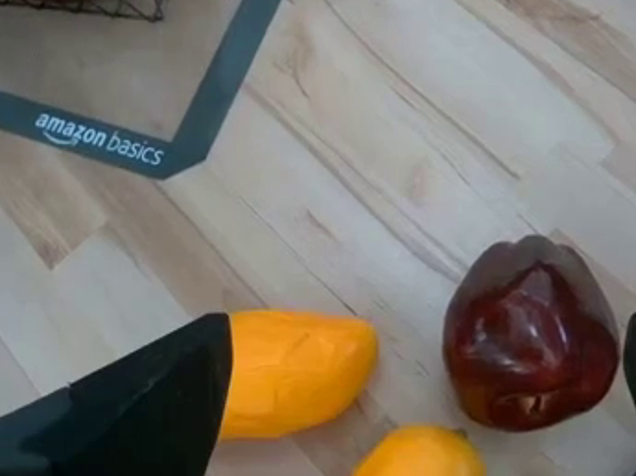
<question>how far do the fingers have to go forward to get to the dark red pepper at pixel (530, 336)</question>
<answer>Approximately 11.2 cm.</answer>
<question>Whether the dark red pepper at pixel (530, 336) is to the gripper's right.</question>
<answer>yes</answer>
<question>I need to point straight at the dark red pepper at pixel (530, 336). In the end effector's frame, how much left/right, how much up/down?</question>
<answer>5.2 cm to the right, 6.4 cm down.</answer>
